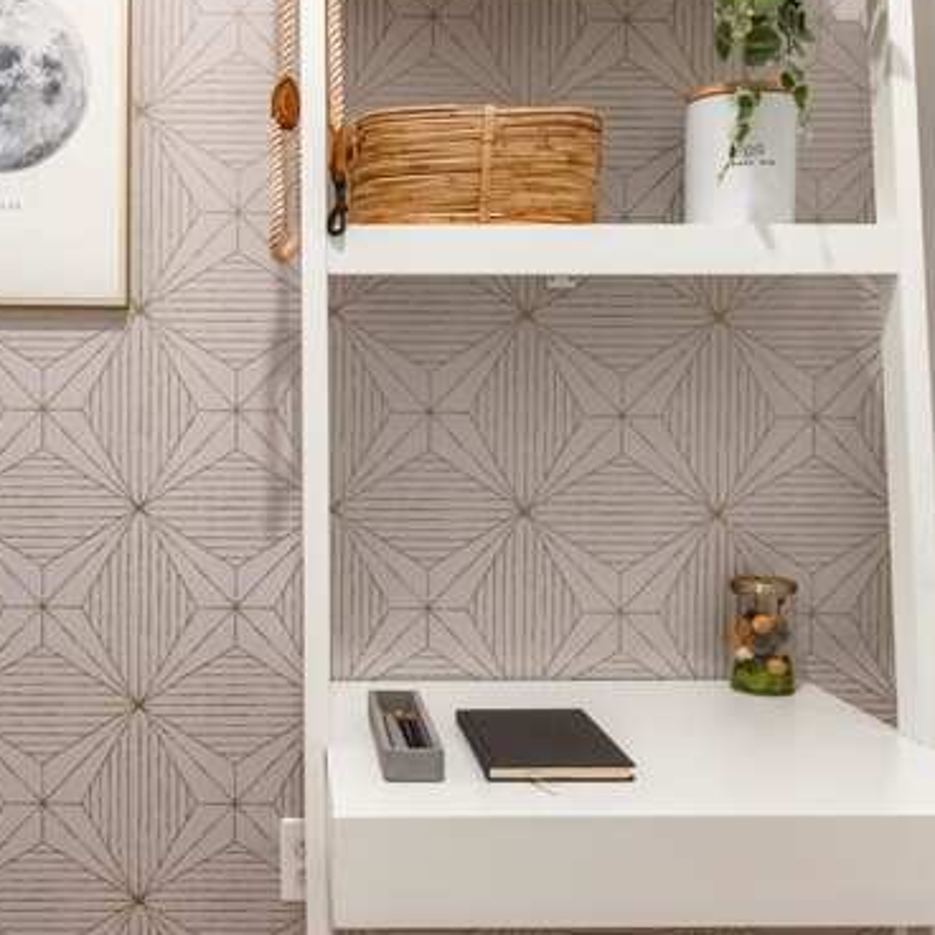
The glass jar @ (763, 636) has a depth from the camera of 1.99 metres.
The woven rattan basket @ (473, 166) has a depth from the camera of 1.78 metres.
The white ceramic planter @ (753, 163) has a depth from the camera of 1.80 metres.
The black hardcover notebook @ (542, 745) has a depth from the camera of 1.72 metres.
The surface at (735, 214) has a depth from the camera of 1.79 metres.
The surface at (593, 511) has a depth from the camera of 2.08 metres.
